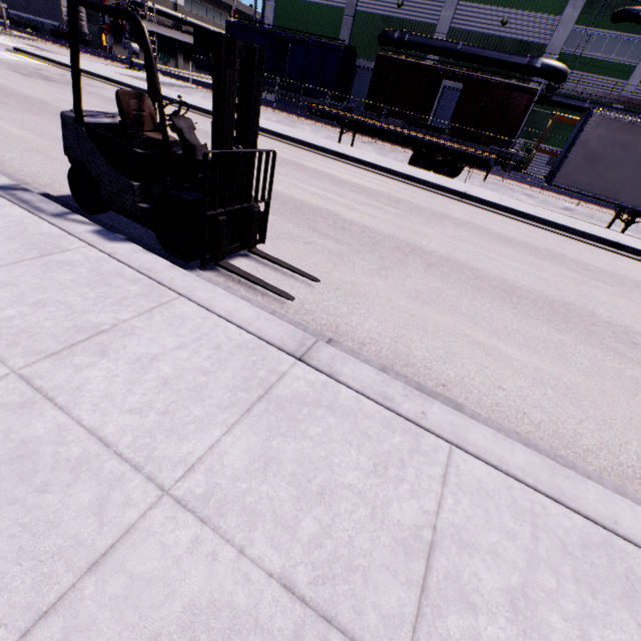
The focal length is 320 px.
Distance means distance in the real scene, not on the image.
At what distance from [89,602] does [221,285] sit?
2737 millimetres

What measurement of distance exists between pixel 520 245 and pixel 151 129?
8.38 metres

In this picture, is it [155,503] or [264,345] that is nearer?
[155,503]

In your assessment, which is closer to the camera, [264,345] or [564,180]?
[264,345]

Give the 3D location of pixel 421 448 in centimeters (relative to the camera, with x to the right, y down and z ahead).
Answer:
(67, 84, 212)

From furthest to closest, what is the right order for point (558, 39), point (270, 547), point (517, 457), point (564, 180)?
point (558, 39) → point (564, 180) → point (517, 457) → point (270, 547)

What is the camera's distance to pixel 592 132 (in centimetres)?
1248

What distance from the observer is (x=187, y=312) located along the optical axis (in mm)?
2717

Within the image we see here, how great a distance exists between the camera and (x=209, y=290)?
3.01m

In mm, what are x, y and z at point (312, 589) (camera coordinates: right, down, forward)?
(-33, 1168, 1393)

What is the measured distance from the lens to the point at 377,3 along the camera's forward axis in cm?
2580

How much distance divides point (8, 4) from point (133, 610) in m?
64.5

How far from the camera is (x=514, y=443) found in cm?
230

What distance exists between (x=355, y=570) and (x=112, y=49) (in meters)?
55.6

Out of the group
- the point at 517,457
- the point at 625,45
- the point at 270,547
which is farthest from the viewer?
the point at 625,45

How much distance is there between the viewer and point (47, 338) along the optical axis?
2.18 m

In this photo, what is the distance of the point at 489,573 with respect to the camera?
1.60 m

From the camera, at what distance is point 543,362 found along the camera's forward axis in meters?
3.86

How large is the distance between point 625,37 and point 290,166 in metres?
43.0

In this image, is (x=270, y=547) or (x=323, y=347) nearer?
(x=270, y=547)

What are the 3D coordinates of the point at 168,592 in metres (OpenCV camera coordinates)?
(-0.61, 1.09, 1.28)

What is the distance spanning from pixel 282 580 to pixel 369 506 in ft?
1.84

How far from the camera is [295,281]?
4.11 meters
